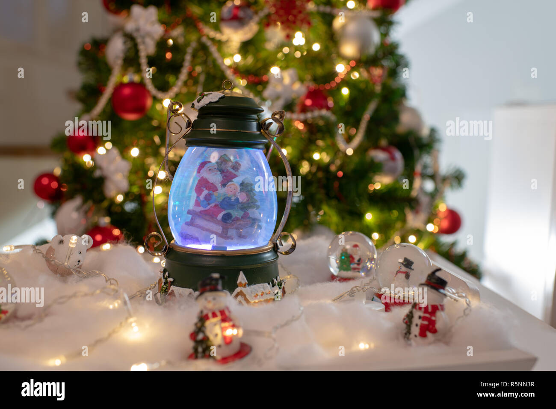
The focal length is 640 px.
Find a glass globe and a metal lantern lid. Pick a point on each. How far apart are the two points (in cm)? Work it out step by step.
Glass globe: pixel (222, 200), depth ≈ 62.5 cm
Metal lantern lid: pixel (226, 120), depth ≈ 63.0 cm
Difference in the image plane ≈ 7.8 cm
Depth difference = 63.0 − 62.5 = 0.5 cm
Total distance = √(difference in the image plane² + depth difference²) = √(7.8² + 0.5²) = 7.8 cm
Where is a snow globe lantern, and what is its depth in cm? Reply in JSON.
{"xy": [223, 195], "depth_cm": 62.5}
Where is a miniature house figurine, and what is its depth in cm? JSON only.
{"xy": [258, 291], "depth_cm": 62.8}
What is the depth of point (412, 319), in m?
0.56
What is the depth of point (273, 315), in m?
0.57
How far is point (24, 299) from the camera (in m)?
0.58
